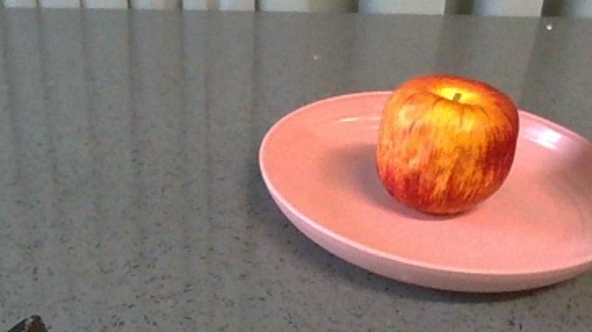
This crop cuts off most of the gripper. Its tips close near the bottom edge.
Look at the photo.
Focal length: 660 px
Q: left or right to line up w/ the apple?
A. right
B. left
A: A
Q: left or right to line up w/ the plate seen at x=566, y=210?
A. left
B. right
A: B
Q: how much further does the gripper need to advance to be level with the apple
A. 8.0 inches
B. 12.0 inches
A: A
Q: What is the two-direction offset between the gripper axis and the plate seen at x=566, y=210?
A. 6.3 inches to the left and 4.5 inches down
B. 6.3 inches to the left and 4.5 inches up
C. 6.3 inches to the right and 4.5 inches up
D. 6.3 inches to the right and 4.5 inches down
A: D
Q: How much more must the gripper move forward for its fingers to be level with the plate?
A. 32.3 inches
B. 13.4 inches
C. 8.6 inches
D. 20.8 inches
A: C
